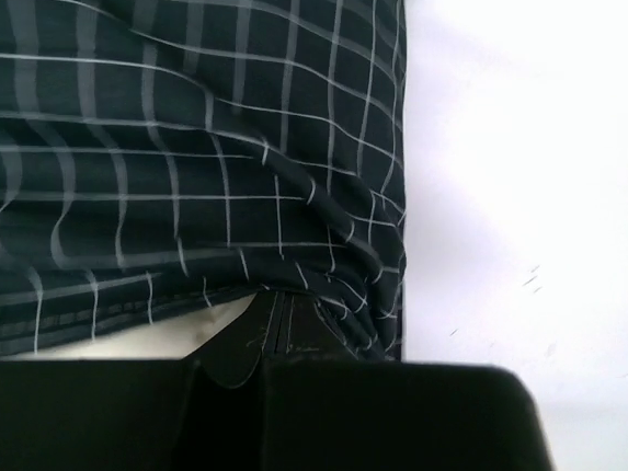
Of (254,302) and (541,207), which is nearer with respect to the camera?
(254,302)

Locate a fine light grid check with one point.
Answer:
(171, 140)

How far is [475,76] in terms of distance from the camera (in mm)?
301

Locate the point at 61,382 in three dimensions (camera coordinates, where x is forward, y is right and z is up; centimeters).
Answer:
(3.2, -1.9, -1.1)

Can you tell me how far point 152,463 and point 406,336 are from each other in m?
0.34

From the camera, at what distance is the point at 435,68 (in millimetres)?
290

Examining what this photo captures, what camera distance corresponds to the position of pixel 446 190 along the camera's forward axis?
322 millimetres

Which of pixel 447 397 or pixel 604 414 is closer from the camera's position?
pixel 447 397

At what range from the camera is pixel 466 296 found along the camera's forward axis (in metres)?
0.36

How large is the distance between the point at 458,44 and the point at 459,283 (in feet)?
0.58

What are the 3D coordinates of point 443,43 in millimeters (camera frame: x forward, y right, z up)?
(287, 85, 127)

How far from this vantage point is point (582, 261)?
385 millimetres

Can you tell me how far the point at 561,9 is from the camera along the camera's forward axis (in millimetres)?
306

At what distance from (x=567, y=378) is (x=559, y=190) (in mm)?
201

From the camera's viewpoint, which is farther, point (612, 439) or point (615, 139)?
point (612, 439)

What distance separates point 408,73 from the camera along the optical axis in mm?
286

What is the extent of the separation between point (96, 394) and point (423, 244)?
315mm

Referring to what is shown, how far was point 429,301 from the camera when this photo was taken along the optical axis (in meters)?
0.35
